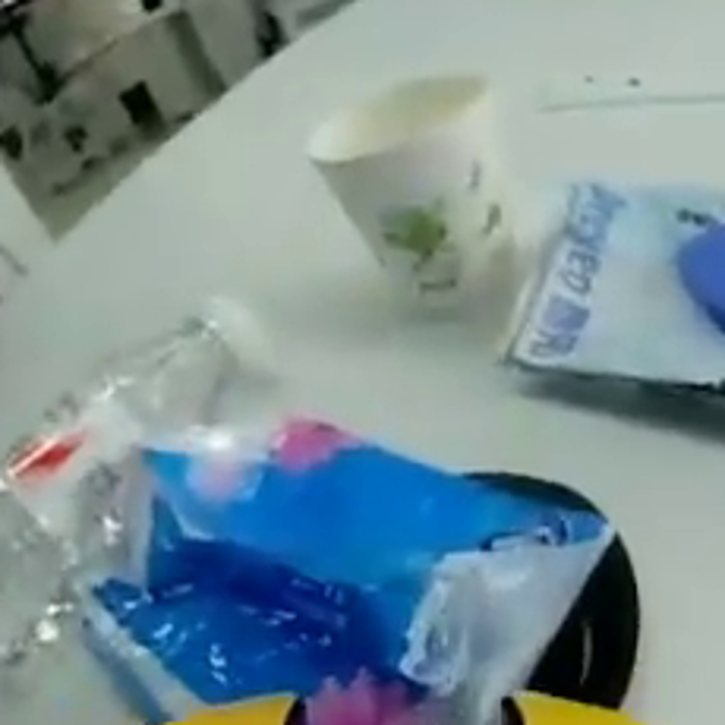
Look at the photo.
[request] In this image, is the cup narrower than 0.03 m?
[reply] no
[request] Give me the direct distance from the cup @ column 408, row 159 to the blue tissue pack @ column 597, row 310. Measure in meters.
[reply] 0.083 m
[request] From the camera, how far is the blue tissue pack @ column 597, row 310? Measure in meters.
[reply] 0.222 m
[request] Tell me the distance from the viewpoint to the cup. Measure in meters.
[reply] 0.215 m
